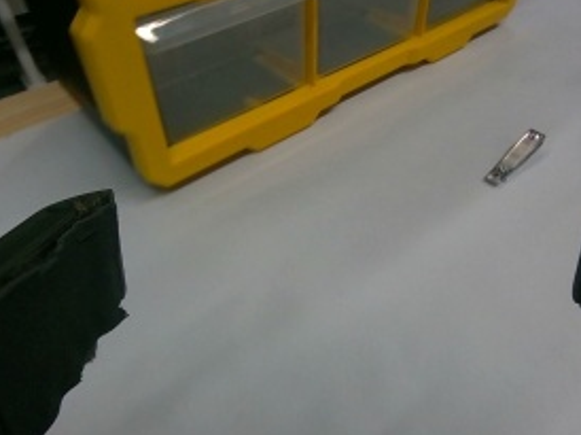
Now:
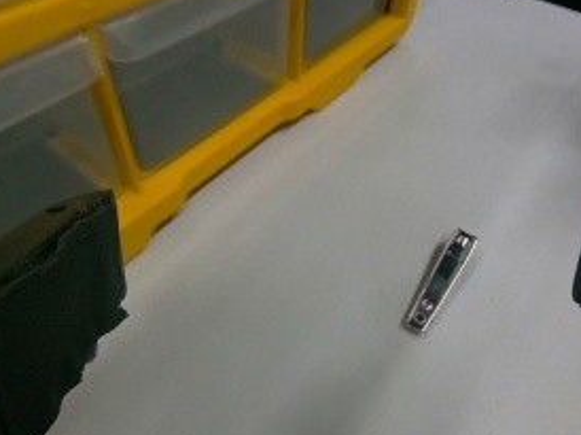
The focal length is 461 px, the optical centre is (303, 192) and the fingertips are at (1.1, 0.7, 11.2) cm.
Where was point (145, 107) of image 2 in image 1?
[327, 27]
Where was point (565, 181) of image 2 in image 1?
out of view
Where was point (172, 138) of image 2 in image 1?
[337, 56]
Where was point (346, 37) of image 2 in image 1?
[459, 13]
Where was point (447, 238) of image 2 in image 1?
[522, 135]
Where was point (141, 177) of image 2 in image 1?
[316, 76]
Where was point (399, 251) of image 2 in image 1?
[486, 144]
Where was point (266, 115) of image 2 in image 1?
[397, 54]
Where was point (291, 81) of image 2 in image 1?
[415, 36]
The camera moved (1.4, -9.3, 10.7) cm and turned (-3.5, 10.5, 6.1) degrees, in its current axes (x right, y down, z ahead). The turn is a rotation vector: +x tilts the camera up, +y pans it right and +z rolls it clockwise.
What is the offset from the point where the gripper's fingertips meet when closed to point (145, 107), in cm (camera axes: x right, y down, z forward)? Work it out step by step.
Same point in image 1: (327, 27)
Lens distortion: small
With the camera's turn undone = (327, 27) rotated by (3.5, -10.5, -6.1) degrees = (222, -5)
Shift in y = -5 - 107 = -112 px
Pixels from centre = -5 - 192 = -197 px
Depth = (focal length · move down - pixels from centre · move ahead) / shift = (461 · (-9.3) - (-197) · 10.7) / (-112) = (-4287.3 - (-2107.9)) / (-112) = -2179.4 / (-112) = 19.5 cm
Right of the camera = (x - centre x) · depth / focal length = (145 - 303) · 19.5 / 461 = -6.7 cm
Down from the camera = (y - centre y) · depth / focal length = (107 - 192) · 19.5 / 461 = -3.6 cm
Offset = (right, down, depth) - fingertips = (-6.7, -3.6, 19.5) - (1.1, 0.7, 11.2) = (-7.8, -4.3, 8.3) cm
Is that point where the fingertips would close? no
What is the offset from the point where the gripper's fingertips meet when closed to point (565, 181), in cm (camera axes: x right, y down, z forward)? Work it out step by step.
Same point in image 1: out of view, so can't triangulate
Estimated depth ≈ 26.8 cm
Right of the camera ≈ 15.4 cm
Down from the camera ≈ -0.7 cm
Offset = (right, down, depth) - fingertips = (15.4, -0.7, 26.8) - (1.1, 0.7, 11.2) = (14.3, -1.4, 15.6) cm
Is that point where the fingertips would close? no
